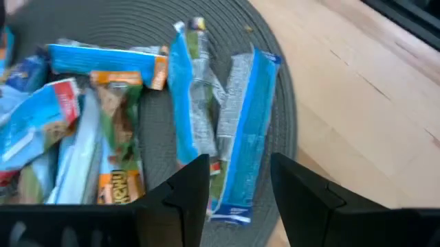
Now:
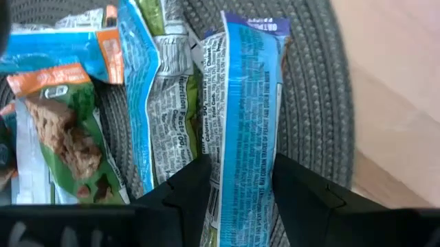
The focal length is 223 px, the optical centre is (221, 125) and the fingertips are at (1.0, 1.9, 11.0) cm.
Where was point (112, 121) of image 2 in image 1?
[144, 114]
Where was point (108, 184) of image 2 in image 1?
[132, 152]
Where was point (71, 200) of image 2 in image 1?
[110, 153]
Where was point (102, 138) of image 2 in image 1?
[135, 123]
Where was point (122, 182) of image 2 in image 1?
[140, 156]
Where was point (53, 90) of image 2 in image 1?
[118, 83]
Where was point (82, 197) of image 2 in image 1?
[117, 154]
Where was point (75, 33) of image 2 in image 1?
[141, 54]
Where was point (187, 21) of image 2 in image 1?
[211, 54]
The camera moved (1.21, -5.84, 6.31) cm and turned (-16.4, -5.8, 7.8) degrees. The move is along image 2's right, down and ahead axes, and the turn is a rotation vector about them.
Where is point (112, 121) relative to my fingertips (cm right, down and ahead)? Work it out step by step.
In image 1: (144, 114)
Lens distortion: small
Without the rotation = (144, 114) rotated by (16.4, 5.8, -7.8) degrees = (160, 58)
Shift in y = 58 − 121 = -63 px
Pixels from centre = 58 − 125 = -67 px
Depth = (focal length × move down − pixels from centre × move ahead) ÷ shift = (223 × (-5.84) − (-67) × 6.31) ÷ (-63) = (-1302.32 − (-422.77)) ÷ (-63) = -879.55 ÷ (-63) = 14.0 cm
Right of the camera = (x − centre x) × depth ÷ focal length = (112 − 221) × 14.0 ÷ 223 = -6.8 cm
Down from the camera = (y − centre y) × depth ÷ focal length = (121 − 125) × 14.0 ÷ 223 = -0.3 cm
From the fingertips = (right, down, depth) − fingertips = (-6.8, -0.3, 14.0) − (1.0, 1.9, 11.0) = (-7.8, -2.2, 3.0) cm
Between the fingers? no
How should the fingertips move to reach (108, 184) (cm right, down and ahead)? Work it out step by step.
In image 1: (132, 152)
Lens distortion: small
Without the rotation = (132, 152) rotated by (16.4, 5.8, -7.8) degrees = (157, 98)
Shift in y = 98 − 184 = -86 px
Pixels from centre = 98 − 125 = -27 px
Depth = (focal length × move down − pixels from centre × move ahead) ÷ shift = (223 × (-5.84) − (-27) × 6.31) ÷ (-86) = (-1302.32 − (-170.37)) ÷ (-86) = -1131.95 ÷ (-86) = 13.2 cm
Right of the camera = (x − centre x) × depth ÷ focal length = (108 − 221) × 13.2 ÷ 223 = -6.7 cm
Down from the camera = (y − centre y) × depth ÷ focal length = (184 − 125) × 13.2 ÷ 223 = 3.5 cm
From the fingertips = (right, down, depth) − fingertips = (-6.7, 3.5, 13.2) − (1.0, 1.9, 11.0) = (-7.7, 1.6, 2.2) cm
Between the fingers? no
